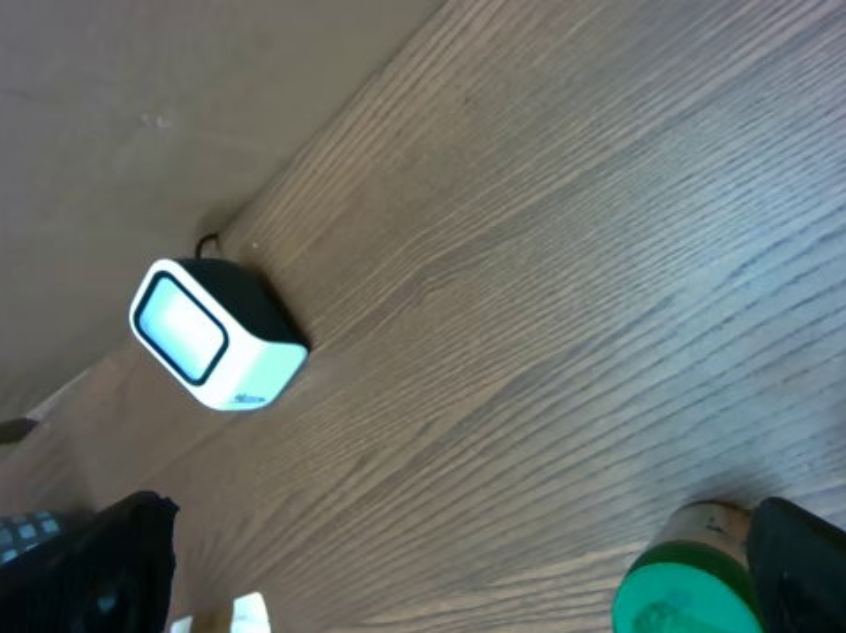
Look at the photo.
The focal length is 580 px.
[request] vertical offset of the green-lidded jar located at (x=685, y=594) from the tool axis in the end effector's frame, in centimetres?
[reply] down by 13.8 cm
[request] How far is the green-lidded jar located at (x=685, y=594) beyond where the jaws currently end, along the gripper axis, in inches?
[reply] 4.0 in
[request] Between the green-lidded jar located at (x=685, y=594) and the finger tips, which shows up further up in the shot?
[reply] the finger tips
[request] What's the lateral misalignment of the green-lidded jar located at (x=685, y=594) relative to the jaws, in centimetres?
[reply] right by 9.0 cm
